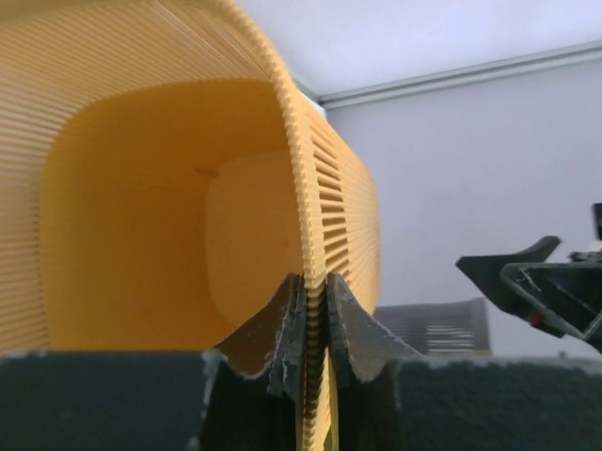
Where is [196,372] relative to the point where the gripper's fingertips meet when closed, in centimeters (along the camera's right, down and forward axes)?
(-1.6, -1.6, -11.5)

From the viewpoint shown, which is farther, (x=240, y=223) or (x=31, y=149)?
(x=240, y=223)

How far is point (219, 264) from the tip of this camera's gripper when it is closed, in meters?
0.17

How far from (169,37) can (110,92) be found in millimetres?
62

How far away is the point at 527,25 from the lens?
0.69 meters

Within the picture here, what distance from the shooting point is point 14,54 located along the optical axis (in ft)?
0.65

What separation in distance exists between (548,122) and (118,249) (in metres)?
0.85

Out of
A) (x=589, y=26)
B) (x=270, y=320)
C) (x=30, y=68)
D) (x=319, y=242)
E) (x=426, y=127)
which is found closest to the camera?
(x=270, y=320)

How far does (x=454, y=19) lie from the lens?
645 mm

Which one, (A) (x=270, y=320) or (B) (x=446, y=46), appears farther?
(B) (x=446, y=46)

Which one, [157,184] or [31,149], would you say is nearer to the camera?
[31,149]

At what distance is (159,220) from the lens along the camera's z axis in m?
0.29

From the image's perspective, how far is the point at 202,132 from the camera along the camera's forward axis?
10.54 inches

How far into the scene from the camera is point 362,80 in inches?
34.75

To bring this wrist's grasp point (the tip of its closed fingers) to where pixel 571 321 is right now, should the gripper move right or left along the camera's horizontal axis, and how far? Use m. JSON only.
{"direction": "right", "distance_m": 0.223}

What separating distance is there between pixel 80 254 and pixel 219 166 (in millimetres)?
106

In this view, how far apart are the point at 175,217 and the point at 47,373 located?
0.27 metres

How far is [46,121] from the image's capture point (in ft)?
0.76

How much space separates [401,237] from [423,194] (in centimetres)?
10.7

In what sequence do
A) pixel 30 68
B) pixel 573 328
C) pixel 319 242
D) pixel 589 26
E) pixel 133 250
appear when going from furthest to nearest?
1. pixel 589 26
2. pixel 573 328
3. pixel 133 250
4. pixel 30 68
5. pixel 319 242

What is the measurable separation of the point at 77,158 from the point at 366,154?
0.76 m

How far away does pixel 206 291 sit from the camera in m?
0.30

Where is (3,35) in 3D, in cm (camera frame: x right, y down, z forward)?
(-13.0, -8.4, 18.7)

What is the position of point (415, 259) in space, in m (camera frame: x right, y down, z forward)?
(0.258, 0.083, 0.895)

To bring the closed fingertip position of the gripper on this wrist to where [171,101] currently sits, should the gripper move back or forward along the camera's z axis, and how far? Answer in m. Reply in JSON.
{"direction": "forward", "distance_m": 0.092}

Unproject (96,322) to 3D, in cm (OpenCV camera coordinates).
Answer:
(-12.6, 6.1, 25.5)

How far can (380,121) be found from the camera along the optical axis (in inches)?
36.98
